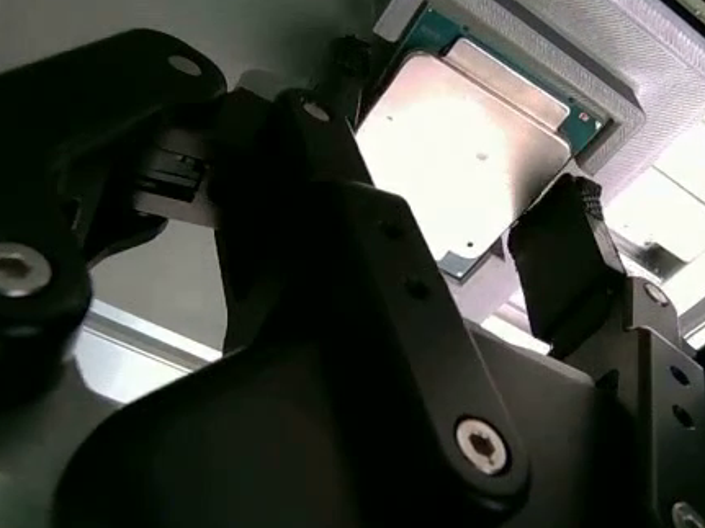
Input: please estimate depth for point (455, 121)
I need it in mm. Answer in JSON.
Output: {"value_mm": 138}
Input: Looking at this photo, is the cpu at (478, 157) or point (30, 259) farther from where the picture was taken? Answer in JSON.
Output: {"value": "cpu at (478, 157)"}
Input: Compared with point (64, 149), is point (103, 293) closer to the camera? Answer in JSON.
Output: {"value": false}
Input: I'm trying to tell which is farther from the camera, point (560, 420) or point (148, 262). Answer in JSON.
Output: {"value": "point (148, 262)"}
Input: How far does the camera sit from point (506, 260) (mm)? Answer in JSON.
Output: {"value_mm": 164}
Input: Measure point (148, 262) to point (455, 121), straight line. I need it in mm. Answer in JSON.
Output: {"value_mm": 101}
